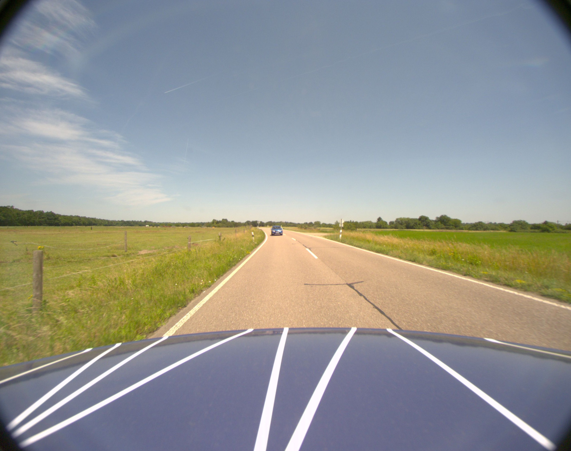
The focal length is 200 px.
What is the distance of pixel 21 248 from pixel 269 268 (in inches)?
884

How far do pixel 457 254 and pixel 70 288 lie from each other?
14236mm

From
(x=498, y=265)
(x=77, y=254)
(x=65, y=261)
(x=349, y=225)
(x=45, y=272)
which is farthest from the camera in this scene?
(x=349, y=225)

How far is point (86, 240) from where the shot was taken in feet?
79.8

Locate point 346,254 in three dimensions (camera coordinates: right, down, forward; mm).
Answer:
(3314, 1472, 11146)

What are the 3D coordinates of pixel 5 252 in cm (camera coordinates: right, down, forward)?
(-1968, 174, 1403)

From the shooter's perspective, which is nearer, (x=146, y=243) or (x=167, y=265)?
(x=167, y=265)

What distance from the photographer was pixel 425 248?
33.8 feet

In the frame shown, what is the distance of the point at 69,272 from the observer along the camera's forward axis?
8816 millimetres

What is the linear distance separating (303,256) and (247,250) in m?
3.63

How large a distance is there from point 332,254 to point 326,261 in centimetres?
233

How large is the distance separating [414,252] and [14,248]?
28985 mm

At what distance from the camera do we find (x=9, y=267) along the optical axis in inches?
399

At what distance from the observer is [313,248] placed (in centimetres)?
1420

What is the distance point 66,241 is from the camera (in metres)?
22.8

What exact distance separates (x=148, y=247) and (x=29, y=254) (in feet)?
22.1

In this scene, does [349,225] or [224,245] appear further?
[349,225]

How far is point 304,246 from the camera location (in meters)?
15.7

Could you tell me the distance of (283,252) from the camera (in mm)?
12373

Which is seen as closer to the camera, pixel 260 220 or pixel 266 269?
pixel 266 269

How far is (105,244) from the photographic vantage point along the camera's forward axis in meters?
19.3

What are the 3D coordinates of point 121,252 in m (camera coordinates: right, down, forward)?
(-11.99, 1.78, 14.54)

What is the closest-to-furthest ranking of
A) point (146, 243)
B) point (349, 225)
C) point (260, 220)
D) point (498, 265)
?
point (498, 265)
point (146, 243)
point (260, 220)
point (349, 225)
